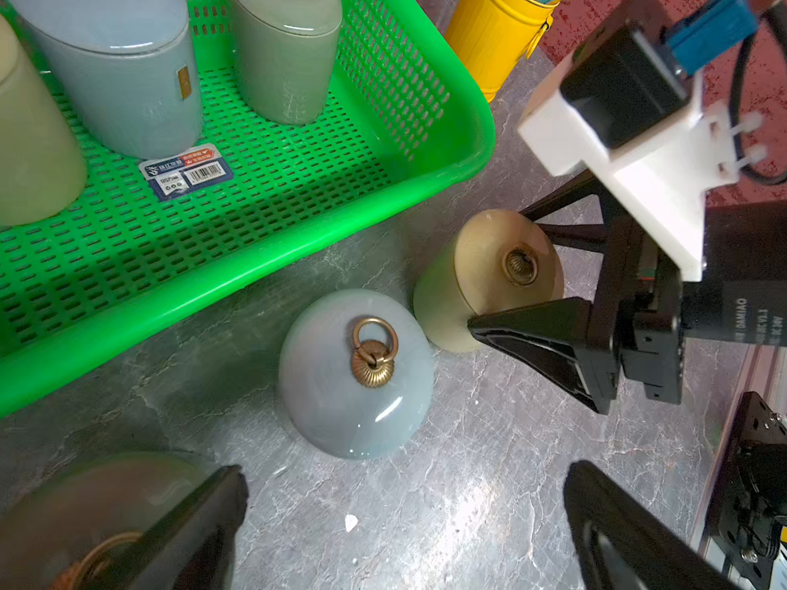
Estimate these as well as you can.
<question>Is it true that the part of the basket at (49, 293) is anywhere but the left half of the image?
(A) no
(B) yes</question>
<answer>(A)</answer>
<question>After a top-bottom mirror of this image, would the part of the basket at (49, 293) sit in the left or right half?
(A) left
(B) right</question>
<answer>(A)</answer>
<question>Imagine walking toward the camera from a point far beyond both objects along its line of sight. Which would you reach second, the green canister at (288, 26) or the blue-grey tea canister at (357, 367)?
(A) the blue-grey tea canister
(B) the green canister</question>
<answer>(A)</answer>
